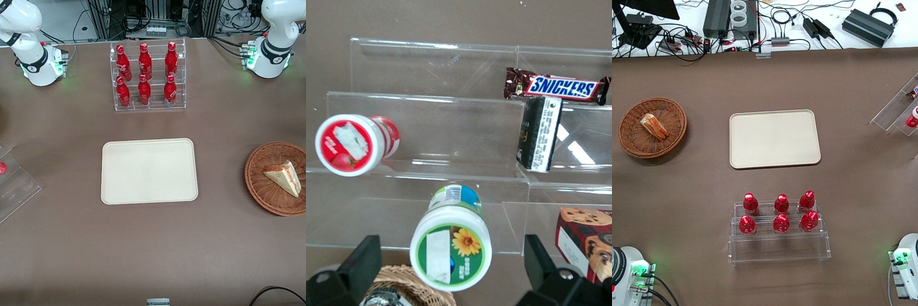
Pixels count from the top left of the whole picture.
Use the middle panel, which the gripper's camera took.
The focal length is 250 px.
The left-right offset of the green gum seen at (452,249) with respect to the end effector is 0.1 centimetres to the left.
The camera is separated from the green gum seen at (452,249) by 16.0 centimetres.
